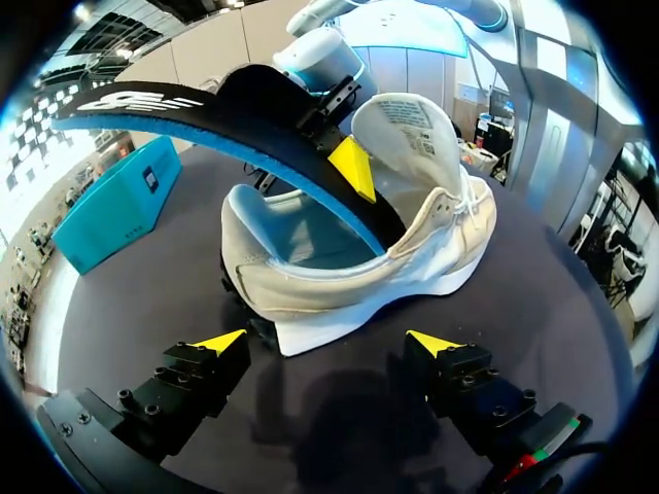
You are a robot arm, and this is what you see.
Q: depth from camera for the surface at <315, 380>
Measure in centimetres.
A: 14.6 centimeters
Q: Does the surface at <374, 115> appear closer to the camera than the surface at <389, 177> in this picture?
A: Yep
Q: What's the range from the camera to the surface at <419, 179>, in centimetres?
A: 15.9 centimeters
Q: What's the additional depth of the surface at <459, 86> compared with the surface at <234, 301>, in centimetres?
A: 159.4 centimeters
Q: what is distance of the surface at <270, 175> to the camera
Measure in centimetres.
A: 19.3 centimeters
